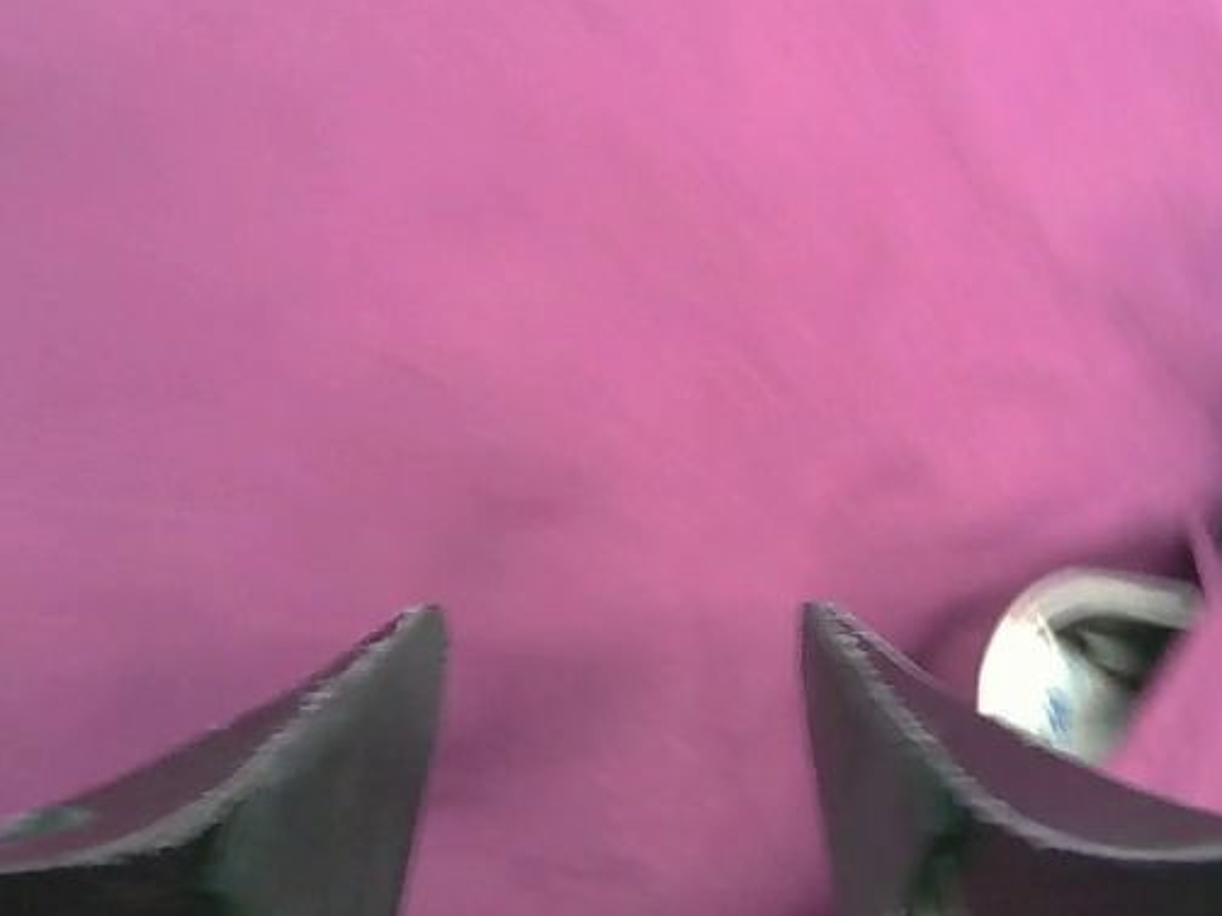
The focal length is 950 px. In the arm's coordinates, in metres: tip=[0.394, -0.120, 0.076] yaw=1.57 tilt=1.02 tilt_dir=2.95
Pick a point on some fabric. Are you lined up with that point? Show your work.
Fabric: at (615, 263)
Going straight down, the gripper lands at: (547, 617)
Gap right in the image ≈ 0.014 m
Gap up in the image ≈ 0.083 m
Image right, in the arm's axes = (cos(yaw), sin(yaw)) = (cos(1.57), sin(1.57)) = (0.001, 1.000)
Image up, in the arm's axes = (-sin(yaw), cos(yaw)) = (-1.000, 0.001)
Move = gap right · image right + gap up · image up = 0.014 · (0.001, 1.000) + 0.083 · (-1.000, 0.001) = (-0.083, 0.014) m
New position = tip + move = (0.394, -0.120) + (-0.083, 0.014) = (0.311, -0.106) m
Distance to move = √((-0.083)² + 0.014²) = 0.084 m
Lined up (within 0.02 m)? 0.084 ≥ 0.02, so no
